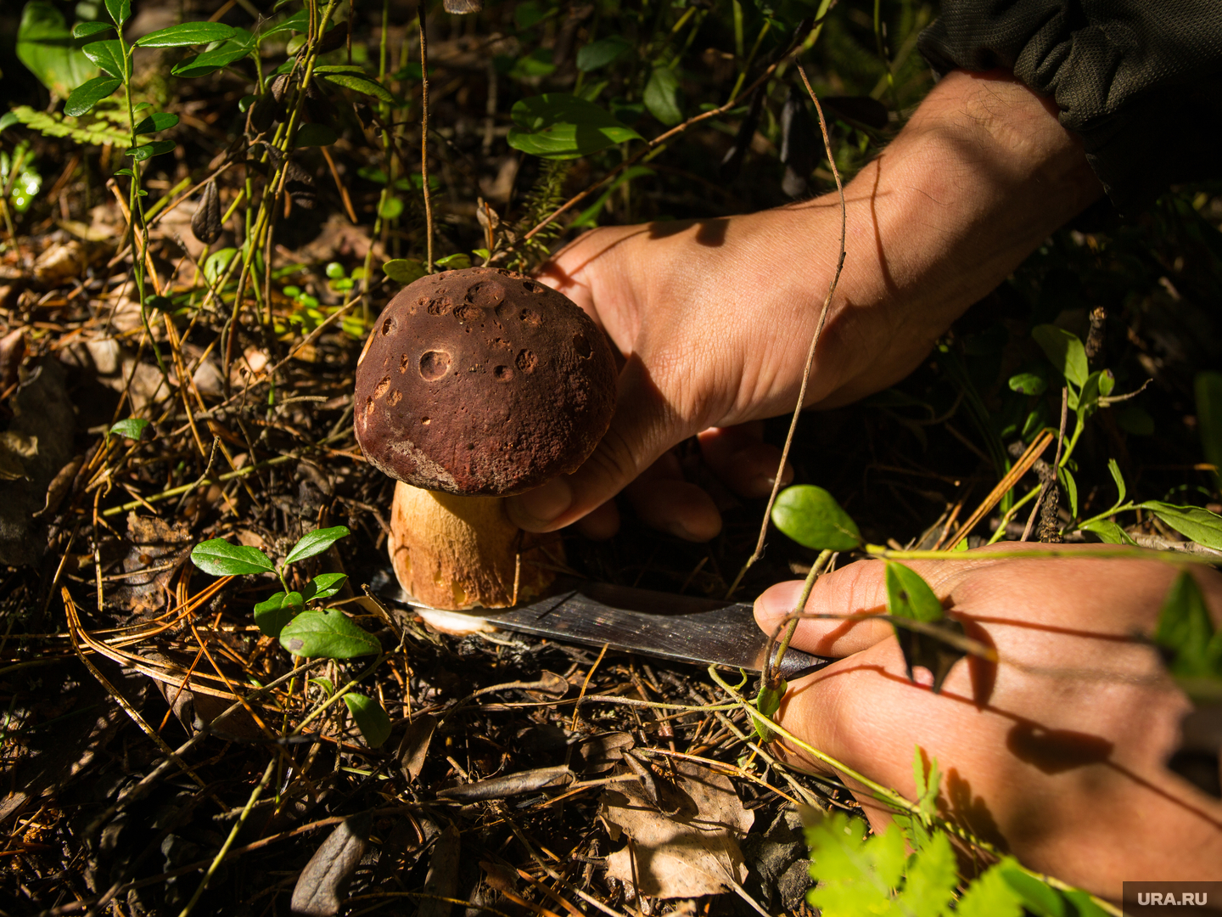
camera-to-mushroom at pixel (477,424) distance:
8.7 in
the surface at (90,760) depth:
9.8 in
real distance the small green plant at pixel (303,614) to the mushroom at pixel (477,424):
2.8 in
